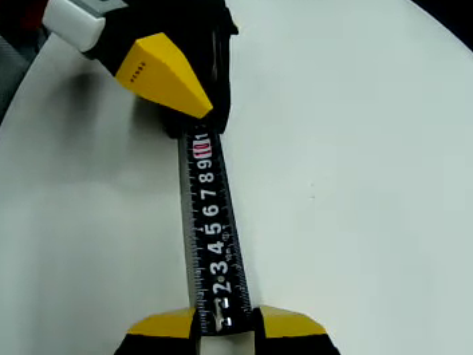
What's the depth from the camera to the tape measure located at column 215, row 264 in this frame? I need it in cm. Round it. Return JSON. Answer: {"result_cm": 12}
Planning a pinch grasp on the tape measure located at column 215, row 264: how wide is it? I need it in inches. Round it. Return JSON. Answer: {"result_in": 1}
